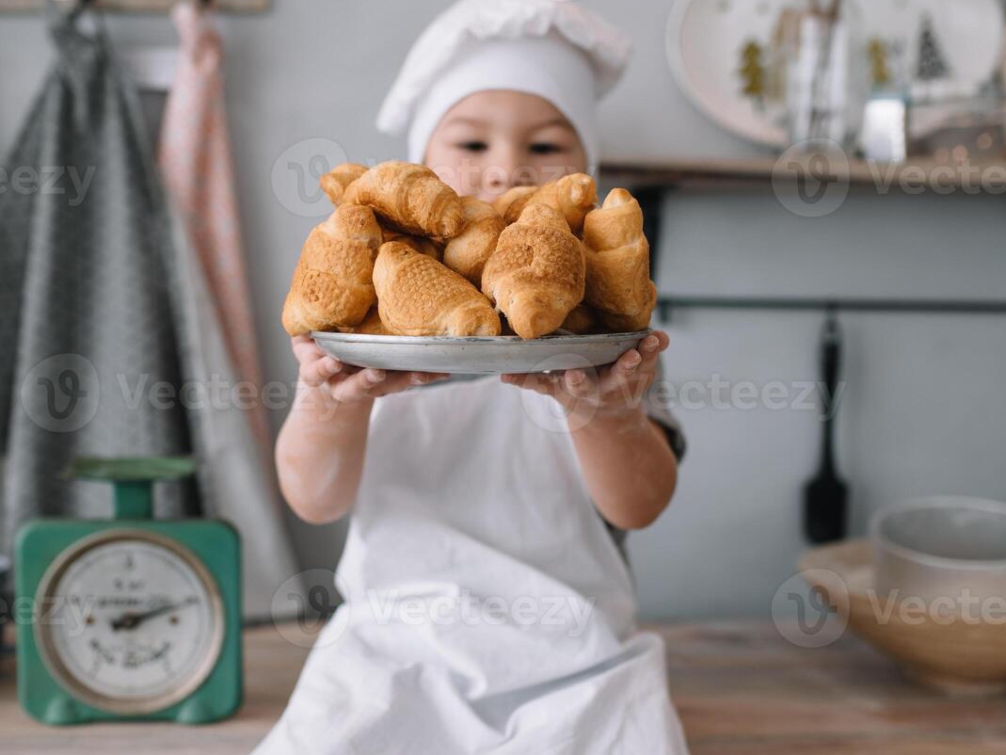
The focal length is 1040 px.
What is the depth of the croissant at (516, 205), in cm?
73.9
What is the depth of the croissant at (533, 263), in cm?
61.9
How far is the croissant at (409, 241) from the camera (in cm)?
70.4
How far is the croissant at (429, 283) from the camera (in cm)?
62.9
